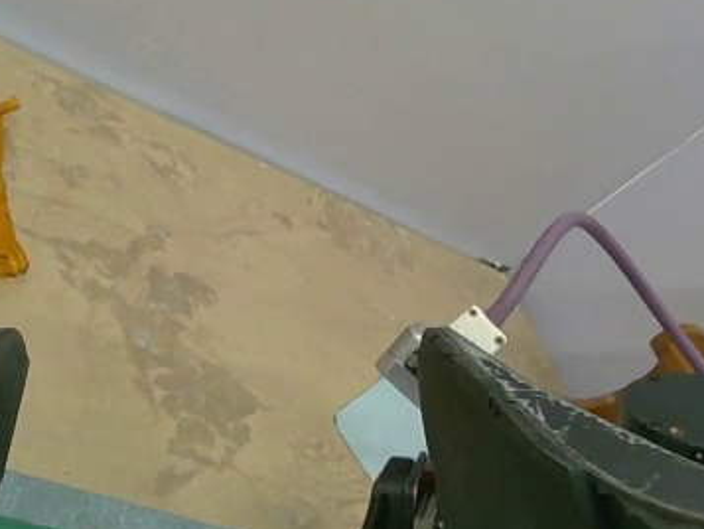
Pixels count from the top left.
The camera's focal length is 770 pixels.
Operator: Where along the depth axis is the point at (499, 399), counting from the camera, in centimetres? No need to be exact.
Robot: 11 centimetres or so.
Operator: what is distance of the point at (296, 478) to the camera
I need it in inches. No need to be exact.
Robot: 20 inches from the camera.
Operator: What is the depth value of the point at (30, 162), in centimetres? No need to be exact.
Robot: I'd estimate 48 centimetres.
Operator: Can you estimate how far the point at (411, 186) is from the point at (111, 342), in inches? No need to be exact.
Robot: Just about 19 inches.
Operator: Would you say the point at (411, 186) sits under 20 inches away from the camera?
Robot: no
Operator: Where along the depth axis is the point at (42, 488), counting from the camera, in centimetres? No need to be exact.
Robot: 27 centimetres from the camera.
